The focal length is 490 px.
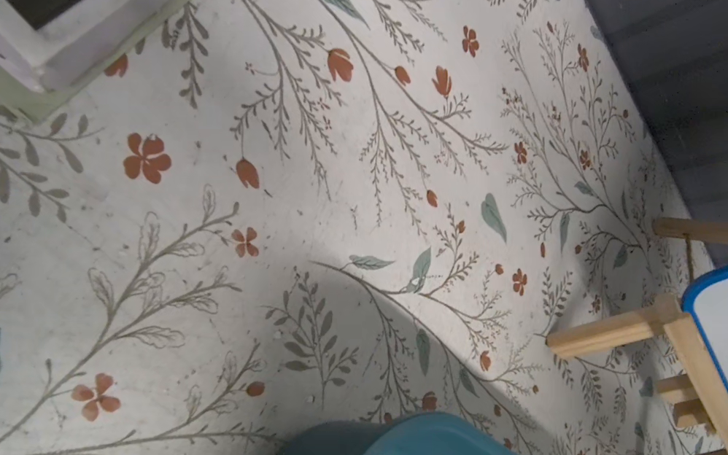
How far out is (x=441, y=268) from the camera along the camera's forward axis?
0.888 ft

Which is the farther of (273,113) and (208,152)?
(273,113)

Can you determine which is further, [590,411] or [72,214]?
[590,411]

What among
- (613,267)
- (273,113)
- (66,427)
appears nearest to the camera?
(66,427)

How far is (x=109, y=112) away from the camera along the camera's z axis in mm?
173

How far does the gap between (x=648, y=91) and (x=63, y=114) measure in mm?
515

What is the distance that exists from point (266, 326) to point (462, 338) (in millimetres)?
126

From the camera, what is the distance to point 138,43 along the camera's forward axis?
0.604 feet

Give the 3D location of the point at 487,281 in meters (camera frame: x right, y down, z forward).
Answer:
(0.074, 0.032, 0.296)

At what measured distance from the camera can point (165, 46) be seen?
19.0 cm

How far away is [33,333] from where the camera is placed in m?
0.147

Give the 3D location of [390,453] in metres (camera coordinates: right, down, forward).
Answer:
(0.013, 0.102, 0.222)

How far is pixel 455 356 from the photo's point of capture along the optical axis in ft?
0.882

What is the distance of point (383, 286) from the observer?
0.242m

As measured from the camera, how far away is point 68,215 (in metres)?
0.159

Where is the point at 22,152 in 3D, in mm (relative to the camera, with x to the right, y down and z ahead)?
(-105, -20, 155)

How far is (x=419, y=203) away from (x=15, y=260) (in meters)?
0.181

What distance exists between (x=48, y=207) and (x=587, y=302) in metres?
0.350

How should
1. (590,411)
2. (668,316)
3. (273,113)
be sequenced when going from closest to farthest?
(273,113)
(668,316)
(590,411)

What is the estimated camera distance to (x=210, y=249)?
18.8 cm

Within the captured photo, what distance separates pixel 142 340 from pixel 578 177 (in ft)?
1.084

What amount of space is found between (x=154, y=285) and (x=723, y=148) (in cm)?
56.3

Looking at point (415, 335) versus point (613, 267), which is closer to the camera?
point (415, 335)
